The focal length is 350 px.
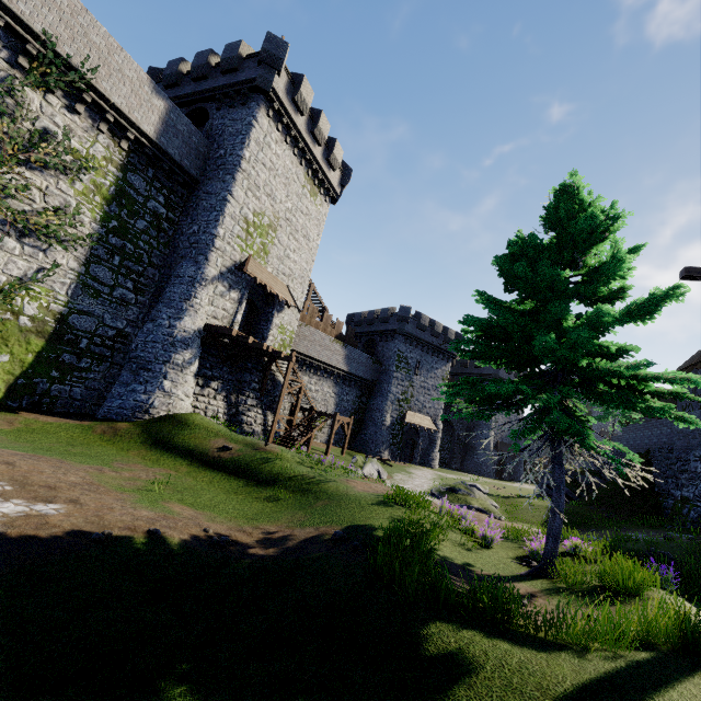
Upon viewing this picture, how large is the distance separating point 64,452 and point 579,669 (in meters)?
14.3

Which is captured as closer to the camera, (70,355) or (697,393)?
(70,355)

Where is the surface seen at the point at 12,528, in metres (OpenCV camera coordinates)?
(-5.42, 2.86, 5.62)

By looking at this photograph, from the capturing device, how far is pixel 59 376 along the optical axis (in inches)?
619

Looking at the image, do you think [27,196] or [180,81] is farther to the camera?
[180,81]

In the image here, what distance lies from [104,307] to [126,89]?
10.1 m

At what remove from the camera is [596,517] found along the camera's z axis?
1858 cm

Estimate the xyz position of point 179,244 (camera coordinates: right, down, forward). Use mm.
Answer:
(-9544, -5885, 19516)

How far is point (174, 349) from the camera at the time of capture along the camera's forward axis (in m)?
17.1

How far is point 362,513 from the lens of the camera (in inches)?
379

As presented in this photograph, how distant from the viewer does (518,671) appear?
12.1ft

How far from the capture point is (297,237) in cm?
2547

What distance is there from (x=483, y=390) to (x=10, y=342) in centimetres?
1776

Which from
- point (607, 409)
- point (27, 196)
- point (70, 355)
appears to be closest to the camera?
point (607, 409)

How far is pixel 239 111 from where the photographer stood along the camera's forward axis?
20734 millimetres

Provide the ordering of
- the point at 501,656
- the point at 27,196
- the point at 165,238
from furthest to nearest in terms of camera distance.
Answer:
the point at 165,238 > the point at 27,196 > the point at 501,656

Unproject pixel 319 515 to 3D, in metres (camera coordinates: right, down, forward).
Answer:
(-0.86, 4.53, 9.64)

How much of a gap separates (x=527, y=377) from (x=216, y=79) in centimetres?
2487

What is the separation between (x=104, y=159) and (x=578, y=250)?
1968 centimetres

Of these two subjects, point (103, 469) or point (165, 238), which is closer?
point (103, 469)

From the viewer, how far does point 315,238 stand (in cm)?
2773

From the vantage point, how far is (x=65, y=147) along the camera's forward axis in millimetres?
14453

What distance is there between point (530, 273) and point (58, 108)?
19.2 m
